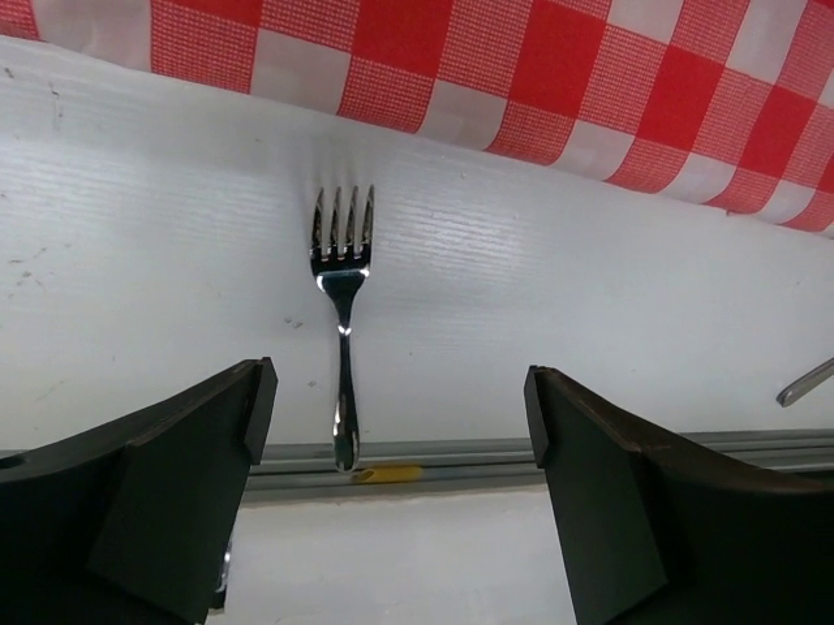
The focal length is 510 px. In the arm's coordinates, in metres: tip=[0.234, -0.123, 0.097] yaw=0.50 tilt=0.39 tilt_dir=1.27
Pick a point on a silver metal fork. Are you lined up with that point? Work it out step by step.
Silver metal fork: at (340, 266)
Spot straight below the gripper: (346, 244)
Gap right in the image ≈ -0.003 m
Gap up in the image ≈ -0.010 m
Image right, in the arm's axes = (cos(yaw), sin(yaw)) = (cos(0.50), sin(0.50)) = (0.878, 0.479)
Image up, in the arm's axes = (-sin(yaw), cos(yaw)) = (-0.479, 0.878)
Move = gap right × image right + gap up × image up = -0.003 × (0.878, 0.479) + (-0.010) × (-0.479, 0.878) = (0.002, -0.010) m
Target = tip + move = (0.234, -0.123) + (0.002, -0.010) = (0.236, -0.133) m
Length of the move = √(0.002² + (-0.010)²) = 0.010 m
Lined up (within 0.02 m)? 0.010 < 0.02, so yes
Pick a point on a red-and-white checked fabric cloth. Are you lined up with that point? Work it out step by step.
Red-and-white checked fabric cloth: at (693, 100)
Spot straight below the gripper: (346, 244)
Gap right in the image ≈ 0.139 m
Gap up in the image ≈ 0.055 m
Image right, in the arm's axes = (cos(yaw), sin(yaw)) = (cos(0.50), sin(0.50)) = (0.878, 0.479)
Image up, in the arm's axes = (-sin(yaw), cos(yaw)) = (-0.479, 0.878)
Move = gap right × image right + gap up × image up = 0.139 × (0.878, 0.479) + 0.055 × (-0.479, 0.878) = (0.096, 0.115) m
Target = tip + move = (0.234, -0.123) + (0.096, 0.115) = (0.330, -0.008) m
Length of the move = √(0.096² + 0.115²) = 0.150 m
Lined up (within 0.02 m)? 0.150 ≥ 0.02, so no
